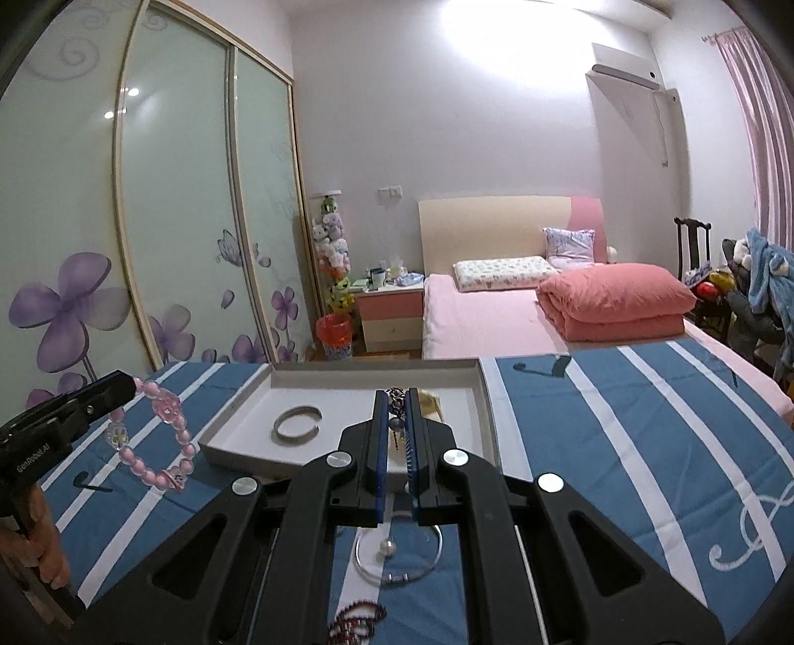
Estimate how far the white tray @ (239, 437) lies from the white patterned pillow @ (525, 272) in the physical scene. 70.9 inches
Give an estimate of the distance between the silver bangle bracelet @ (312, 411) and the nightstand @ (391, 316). 67.8 inches
